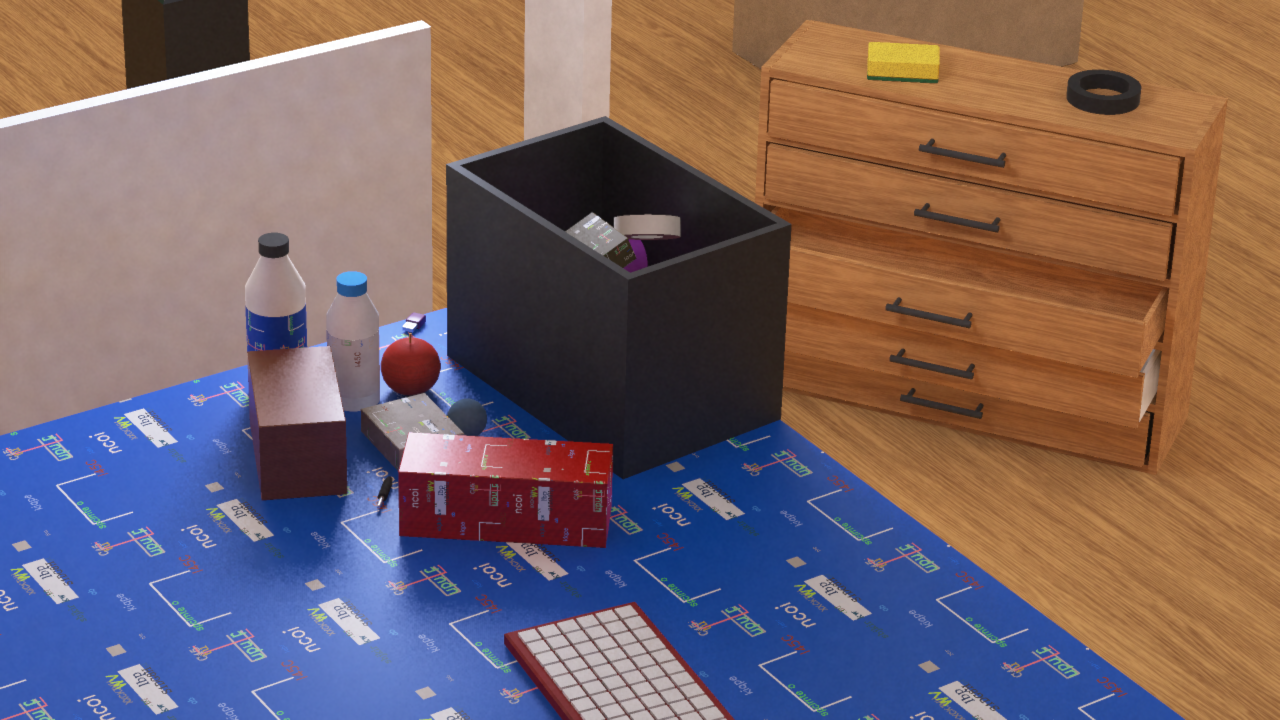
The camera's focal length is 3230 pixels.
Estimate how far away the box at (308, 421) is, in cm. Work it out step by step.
True size ≈ 8.9 cm
Edges: (250, 426), (345, 419)
Size in pixels = √((345 − 250)² + (426 − 419)²) = 95 px
Distance = focal length × true size / size in pixels = 3230 × 8.9 / 95 = 302.6 cm
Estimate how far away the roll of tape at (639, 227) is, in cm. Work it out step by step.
True size ≈ 6.5 cm
Edges: (614, 227), (679, 227)
Size in pixels = 679 − 614 = 65 px
Distance = focal length × true size / size in pixels = 3230 × 6.5 / 65 = 323.0 cm
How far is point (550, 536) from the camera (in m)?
3.029
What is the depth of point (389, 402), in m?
3.204
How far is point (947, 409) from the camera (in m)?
4.973
